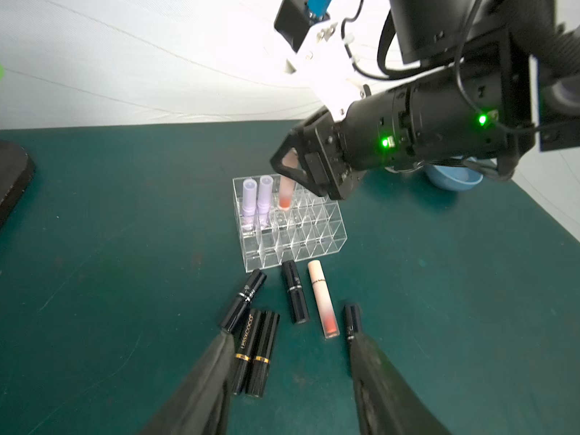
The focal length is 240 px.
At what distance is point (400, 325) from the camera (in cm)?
32.6

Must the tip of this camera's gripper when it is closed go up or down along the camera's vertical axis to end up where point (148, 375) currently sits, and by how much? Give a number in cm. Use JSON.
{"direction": "down", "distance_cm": 10.1}

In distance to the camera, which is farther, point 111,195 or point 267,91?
point 267,91

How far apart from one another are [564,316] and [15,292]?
738mm

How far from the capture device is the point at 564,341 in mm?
352

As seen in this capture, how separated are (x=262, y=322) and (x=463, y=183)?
43.7 centimetres

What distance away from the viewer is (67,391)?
23.6 centimetres

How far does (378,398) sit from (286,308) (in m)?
0.255

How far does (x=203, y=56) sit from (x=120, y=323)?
407mm

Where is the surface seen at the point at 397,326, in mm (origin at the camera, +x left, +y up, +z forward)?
(-142, -135, 324)

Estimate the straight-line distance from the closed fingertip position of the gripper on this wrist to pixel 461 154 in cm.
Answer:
14.5

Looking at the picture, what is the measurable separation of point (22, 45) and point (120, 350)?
1.337 ft

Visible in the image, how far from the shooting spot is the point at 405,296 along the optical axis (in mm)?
350

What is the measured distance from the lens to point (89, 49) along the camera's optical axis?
365 mm

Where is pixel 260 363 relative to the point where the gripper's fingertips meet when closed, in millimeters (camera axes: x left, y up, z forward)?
(32, -94, 162)

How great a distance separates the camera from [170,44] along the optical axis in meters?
0.398

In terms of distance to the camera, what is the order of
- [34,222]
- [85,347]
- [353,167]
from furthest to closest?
[34,222]
[85,347]
[353,167]

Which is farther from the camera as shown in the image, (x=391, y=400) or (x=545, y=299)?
(x=545, y=299)

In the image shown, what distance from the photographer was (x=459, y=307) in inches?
13.96

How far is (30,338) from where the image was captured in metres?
0.253

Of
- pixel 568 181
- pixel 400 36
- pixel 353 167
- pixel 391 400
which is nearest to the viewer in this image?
pixel 391 400

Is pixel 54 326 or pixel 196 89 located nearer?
pixel 54 326

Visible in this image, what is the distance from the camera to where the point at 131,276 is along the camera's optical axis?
0.995 ft

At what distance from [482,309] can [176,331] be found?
0.420 meters

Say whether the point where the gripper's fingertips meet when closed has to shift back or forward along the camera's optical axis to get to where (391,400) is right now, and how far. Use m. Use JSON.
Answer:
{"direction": "back", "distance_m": 0.034}

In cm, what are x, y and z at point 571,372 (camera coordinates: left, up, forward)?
(-37.8, -19.4, 32.7)

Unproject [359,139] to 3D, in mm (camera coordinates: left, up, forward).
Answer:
(-53, 55, 182)
